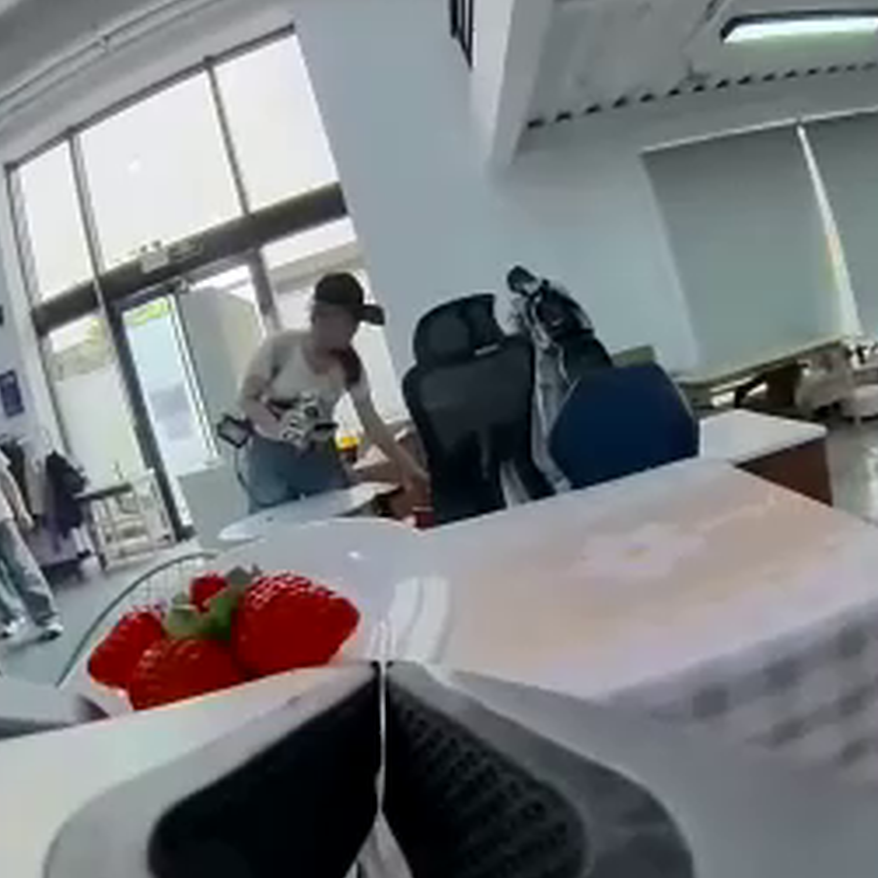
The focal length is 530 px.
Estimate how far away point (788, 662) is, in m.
0.377
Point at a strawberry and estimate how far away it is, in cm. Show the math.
Position in the image: (288, 624)
Edge pixels: (232, 624), (355, 624)
Apparent span = 355 − 232 = 123 px
Real span ≈ 4.0 cm
Distance from the camera = focal length × real span ÷ apparent span = 530 × 4.0 ÷ 123 = 17.2 cm
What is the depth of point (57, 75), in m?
4.091
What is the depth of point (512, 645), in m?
0.547
